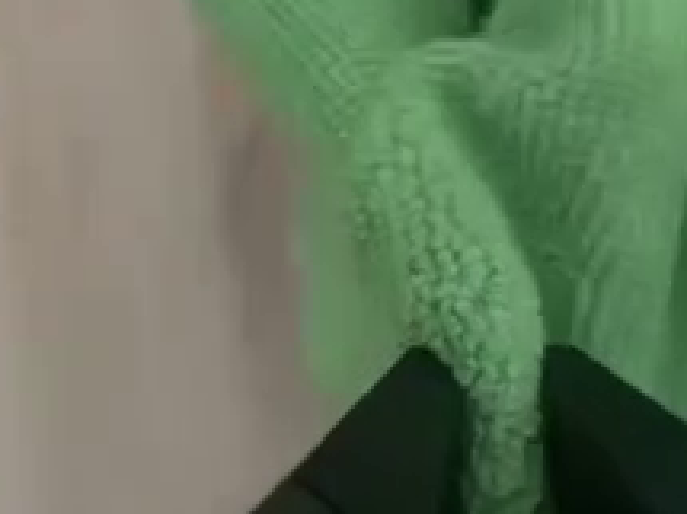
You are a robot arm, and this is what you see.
The range from the camera to the spot at (311, 410) is 19.8 cm.
The range from the camera to the spot at (372, 419) is 8.7 cm.
The range from the camera to the spot at (164, 49) is 22.3 cm.
The range from the camera to the spot at (164, 493) is 19.9 cm.
